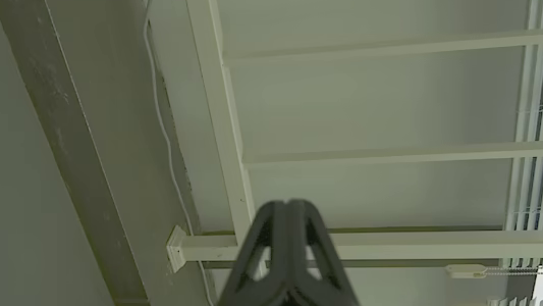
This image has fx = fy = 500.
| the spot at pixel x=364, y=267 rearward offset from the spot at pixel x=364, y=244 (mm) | 257 |
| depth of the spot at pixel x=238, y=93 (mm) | 1035 |
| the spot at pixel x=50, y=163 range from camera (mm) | 758 |
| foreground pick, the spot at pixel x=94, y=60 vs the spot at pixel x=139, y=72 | spot at pixel x=94, y=60 |
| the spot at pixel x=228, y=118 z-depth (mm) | 848 |
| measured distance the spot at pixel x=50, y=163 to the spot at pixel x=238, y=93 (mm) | 412 |
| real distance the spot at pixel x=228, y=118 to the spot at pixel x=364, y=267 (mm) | 583 |
